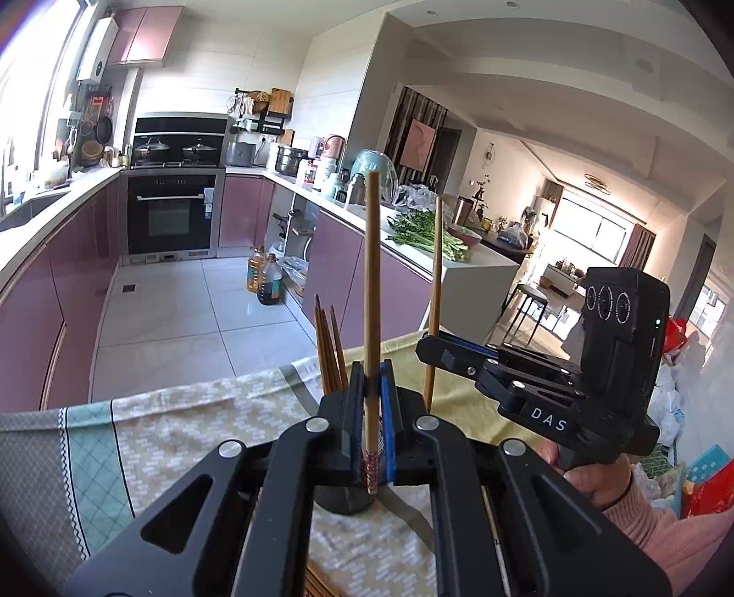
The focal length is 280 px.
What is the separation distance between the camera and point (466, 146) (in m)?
4.035

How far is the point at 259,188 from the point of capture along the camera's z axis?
7.041 feet

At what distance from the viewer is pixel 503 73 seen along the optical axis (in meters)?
1.678

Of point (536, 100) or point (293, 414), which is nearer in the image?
point (293, 414)

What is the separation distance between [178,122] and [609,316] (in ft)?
9.225

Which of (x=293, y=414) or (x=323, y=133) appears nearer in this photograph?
(x=293, y=414)

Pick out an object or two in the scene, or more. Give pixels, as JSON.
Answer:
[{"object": "tan bamboo chopstick", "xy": [372, 294]}]

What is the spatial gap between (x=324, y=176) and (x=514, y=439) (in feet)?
6.271

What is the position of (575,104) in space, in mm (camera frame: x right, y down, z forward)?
(1960, -1840, 1668)

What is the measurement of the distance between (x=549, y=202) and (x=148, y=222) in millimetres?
7495

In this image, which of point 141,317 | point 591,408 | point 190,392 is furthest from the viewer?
point 141,317

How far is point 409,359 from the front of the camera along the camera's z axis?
0.520 metres

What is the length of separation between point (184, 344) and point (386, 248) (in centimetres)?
120.4

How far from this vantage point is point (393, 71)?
1547mm

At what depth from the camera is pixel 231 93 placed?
190.8 centimetres

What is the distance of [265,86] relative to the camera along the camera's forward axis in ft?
6.767

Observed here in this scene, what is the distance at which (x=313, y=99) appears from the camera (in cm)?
200.9

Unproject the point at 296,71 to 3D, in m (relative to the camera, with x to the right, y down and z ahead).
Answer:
(-0.757, -2.301, 2.135)
